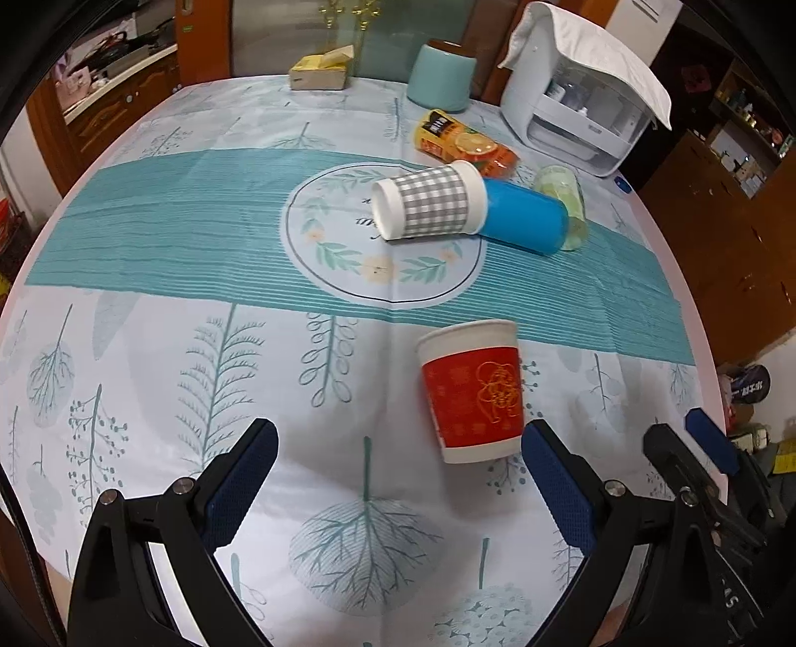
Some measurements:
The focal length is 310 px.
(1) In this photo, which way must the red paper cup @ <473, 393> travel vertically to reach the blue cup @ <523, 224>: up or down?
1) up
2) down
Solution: 1
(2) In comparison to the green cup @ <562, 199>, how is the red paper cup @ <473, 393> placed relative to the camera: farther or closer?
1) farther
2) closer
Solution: 2
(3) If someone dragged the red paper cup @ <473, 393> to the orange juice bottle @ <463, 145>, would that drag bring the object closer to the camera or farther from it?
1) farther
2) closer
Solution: 1
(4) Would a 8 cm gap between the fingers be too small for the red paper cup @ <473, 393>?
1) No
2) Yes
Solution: 1
